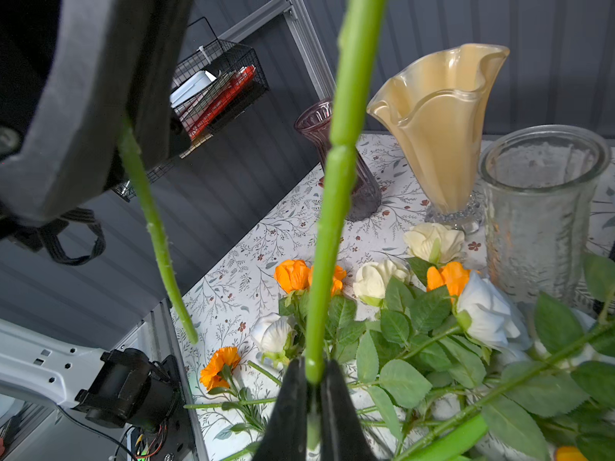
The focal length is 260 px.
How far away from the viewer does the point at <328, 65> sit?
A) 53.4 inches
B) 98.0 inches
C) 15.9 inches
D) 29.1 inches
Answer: D
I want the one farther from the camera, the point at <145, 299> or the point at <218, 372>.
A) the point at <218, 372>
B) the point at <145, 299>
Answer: B
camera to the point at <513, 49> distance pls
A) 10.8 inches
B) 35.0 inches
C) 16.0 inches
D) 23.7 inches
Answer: C
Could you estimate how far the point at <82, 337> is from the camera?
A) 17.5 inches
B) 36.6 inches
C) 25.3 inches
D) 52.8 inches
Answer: C
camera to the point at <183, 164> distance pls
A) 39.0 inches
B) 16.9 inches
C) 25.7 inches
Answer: C
